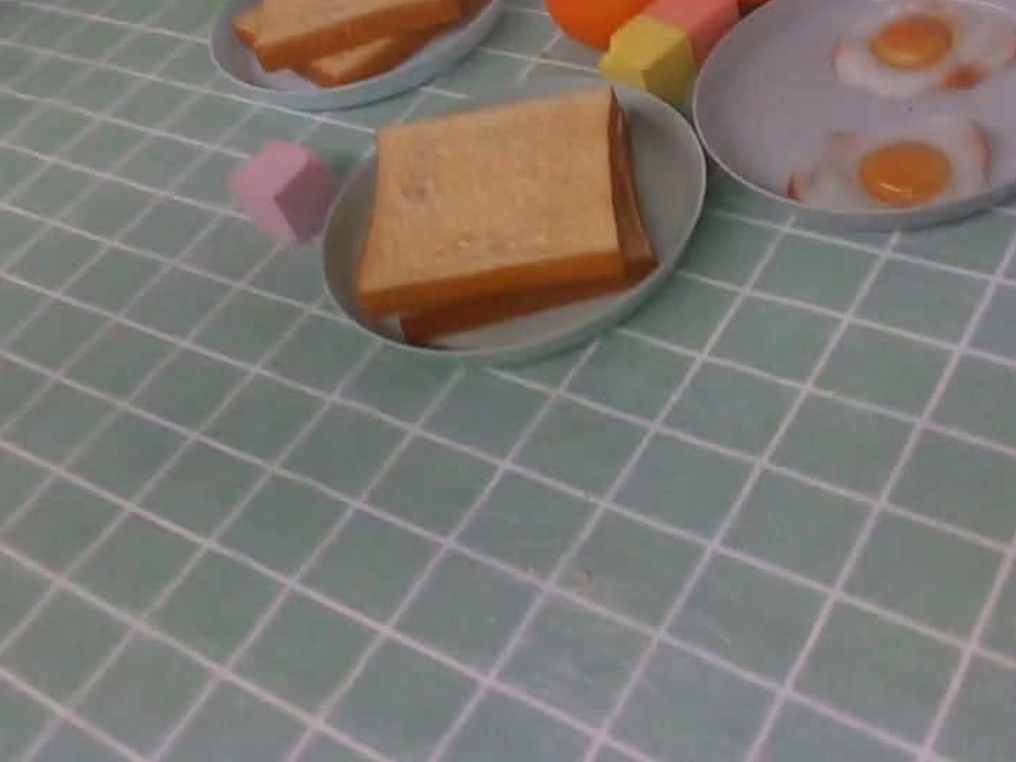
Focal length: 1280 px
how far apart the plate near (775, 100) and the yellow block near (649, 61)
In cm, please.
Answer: 6.5 cm.
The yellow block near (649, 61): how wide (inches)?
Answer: 1.8 in.
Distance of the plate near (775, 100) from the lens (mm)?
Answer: 635 mm.
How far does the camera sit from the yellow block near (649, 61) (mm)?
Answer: 631 mm.
